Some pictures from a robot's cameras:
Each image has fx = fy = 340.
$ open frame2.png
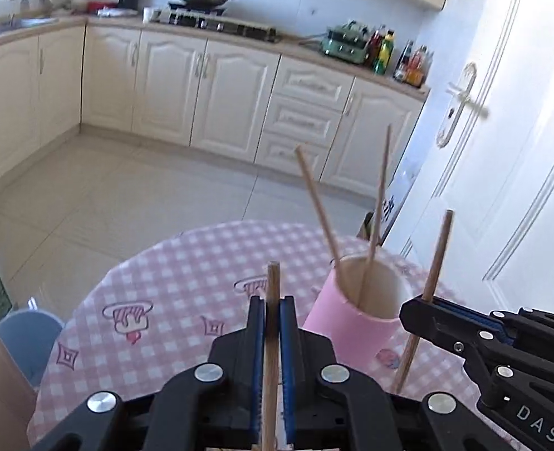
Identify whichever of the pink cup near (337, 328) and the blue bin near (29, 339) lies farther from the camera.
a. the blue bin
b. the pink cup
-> a.
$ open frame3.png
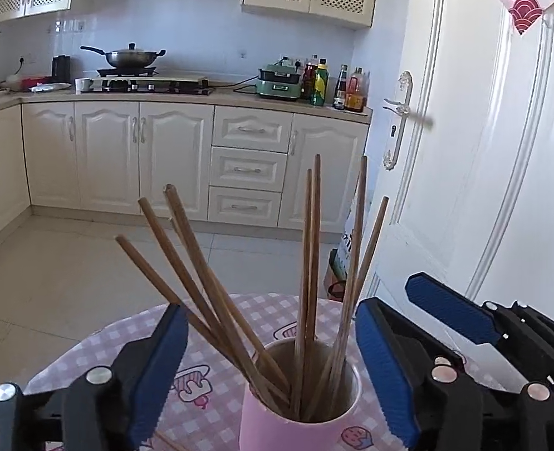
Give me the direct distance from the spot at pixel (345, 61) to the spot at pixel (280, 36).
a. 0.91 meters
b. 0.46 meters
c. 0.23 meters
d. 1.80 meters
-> b.
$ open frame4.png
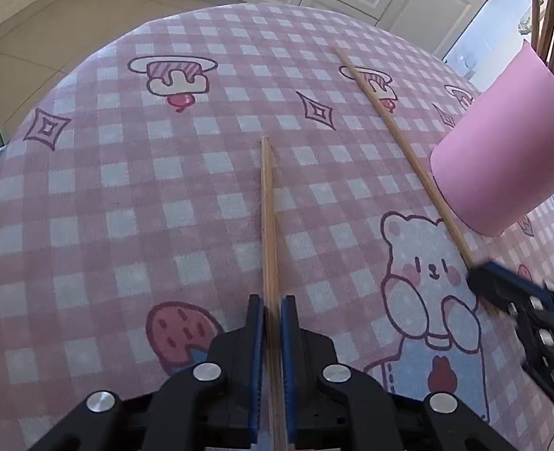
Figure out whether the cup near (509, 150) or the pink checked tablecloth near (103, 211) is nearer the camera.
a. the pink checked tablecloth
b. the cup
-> a.
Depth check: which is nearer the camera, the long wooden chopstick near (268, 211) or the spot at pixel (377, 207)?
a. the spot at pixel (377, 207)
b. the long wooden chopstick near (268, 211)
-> b.
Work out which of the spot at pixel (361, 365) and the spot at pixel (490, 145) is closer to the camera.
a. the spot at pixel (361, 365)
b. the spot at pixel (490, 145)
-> a.
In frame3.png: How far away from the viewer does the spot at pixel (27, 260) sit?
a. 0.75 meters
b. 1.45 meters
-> b.
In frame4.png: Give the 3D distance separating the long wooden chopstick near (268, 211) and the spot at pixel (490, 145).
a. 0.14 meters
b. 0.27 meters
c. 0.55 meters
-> a.
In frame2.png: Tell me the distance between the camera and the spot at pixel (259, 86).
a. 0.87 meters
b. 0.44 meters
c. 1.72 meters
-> c.
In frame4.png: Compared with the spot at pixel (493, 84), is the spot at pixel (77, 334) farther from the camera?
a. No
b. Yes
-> a.
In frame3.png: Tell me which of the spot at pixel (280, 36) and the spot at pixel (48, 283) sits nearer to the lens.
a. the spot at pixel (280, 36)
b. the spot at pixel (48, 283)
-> b.
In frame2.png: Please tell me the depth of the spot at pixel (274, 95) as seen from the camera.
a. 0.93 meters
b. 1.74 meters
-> b.
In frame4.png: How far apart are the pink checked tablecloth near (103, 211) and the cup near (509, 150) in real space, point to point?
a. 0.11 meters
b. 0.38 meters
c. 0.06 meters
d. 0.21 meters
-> d.
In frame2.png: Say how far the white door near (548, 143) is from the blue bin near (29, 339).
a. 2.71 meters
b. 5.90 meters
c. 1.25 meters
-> c.
